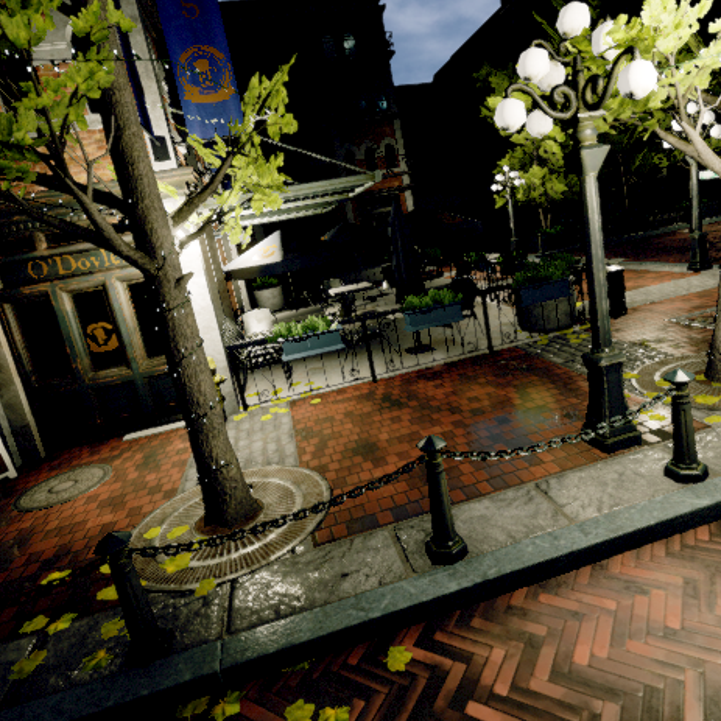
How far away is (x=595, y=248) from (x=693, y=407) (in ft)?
6.92

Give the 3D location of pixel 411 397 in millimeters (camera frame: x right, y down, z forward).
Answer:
(717, 494, 6803)

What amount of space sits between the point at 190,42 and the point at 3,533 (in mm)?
6213

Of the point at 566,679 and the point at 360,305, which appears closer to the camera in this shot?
the point at 566,679

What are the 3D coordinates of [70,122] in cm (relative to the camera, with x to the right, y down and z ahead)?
(-164, -136, 284)

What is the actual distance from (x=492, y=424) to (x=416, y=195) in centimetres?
2305

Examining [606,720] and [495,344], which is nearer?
[606,720]

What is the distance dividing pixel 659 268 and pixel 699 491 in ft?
34.8

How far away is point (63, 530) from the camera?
16.9 feet

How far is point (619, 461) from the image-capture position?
4.23 metres

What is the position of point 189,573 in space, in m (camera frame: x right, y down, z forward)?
(-1.29, 1.61, 3.96)

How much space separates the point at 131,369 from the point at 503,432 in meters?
5.31

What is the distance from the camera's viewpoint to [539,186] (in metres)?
19.4

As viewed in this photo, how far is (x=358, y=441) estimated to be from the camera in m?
5.77

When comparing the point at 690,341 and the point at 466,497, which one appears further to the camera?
the point at 690,341

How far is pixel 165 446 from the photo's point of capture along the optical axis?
6.87m

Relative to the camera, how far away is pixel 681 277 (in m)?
10.9

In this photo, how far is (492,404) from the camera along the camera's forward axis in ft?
19.8

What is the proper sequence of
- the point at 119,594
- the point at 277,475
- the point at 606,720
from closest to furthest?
1. the point at 606,720
2. the point at 119,594
3. the point at 277,475

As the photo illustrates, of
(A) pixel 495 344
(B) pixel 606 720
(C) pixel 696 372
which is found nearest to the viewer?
(B) pixel 606 720

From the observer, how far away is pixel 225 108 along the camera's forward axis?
6.72 m

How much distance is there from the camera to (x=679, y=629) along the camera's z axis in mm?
2780

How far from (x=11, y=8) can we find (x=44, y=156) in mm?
761
